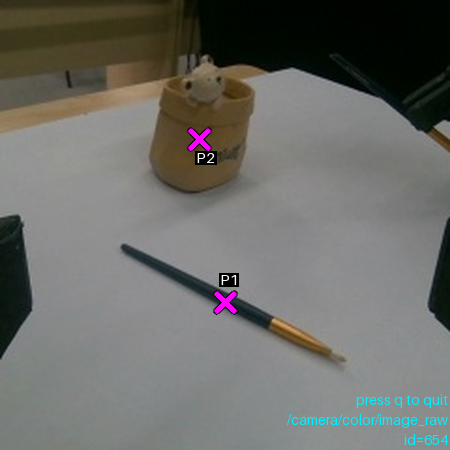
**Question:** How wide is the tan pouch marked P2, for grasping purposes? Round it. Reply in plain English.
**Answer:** The breadth of the tan pouch marked P2 is about 7 cm.

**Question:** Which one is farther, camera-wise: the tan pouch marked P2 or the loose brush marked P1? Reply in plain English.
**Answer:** Depth comparison of the tan pouch marked P2 and the loose brush marked P1: the farther is the tan pouch.

